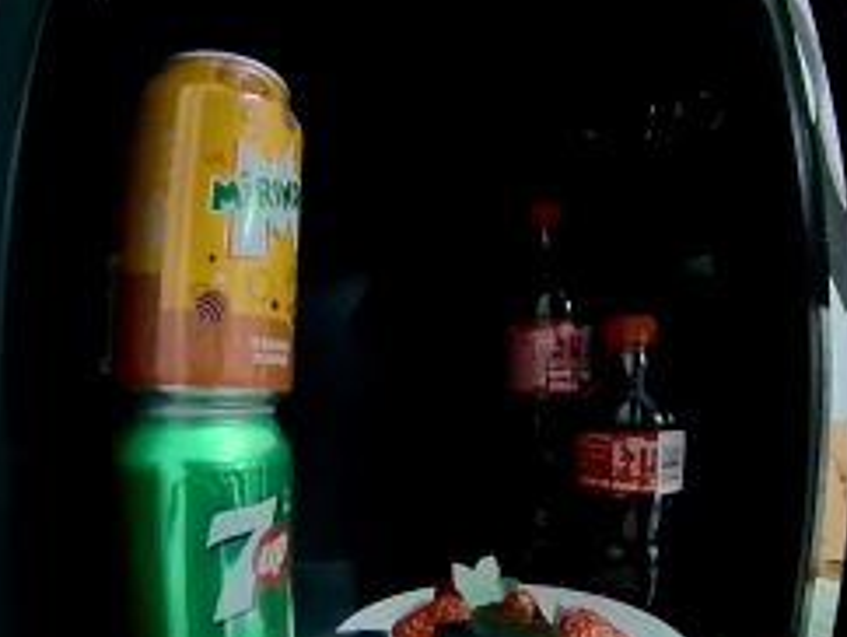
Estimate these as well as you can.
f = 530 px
**Question:** For my lab report, what is the width of the orange can at (x=208, y=243)? Roughly is fine.
**Answer:** Looks like 50 mm.

**Question:** depth check: the orange can at (x=208, y=243) vs the strawberry at (x=418, y=624), which is farther
**Answer:** The strawberry lies farther out.

**Question:** Give me the depth of the green can at (x=201, y=463). Roughly is fine.
**Answer:** It's about 143 mm away.

